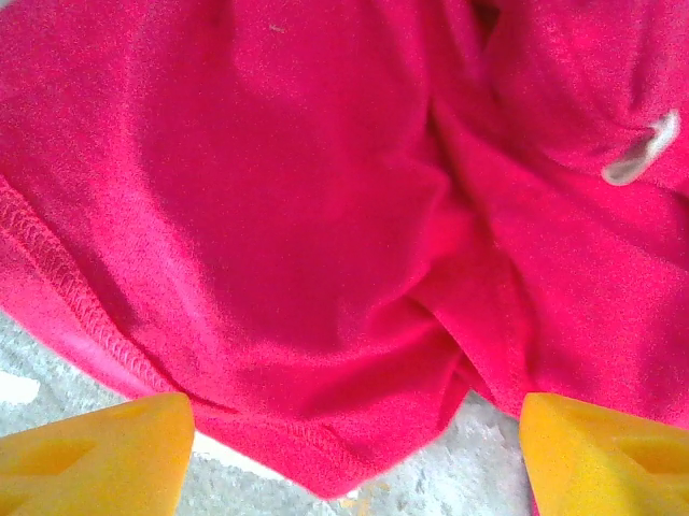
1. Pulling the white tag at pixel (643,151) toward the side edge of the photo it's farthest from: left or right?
Left.
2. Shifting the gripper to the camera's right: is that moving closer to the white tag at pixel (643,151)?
Yes.
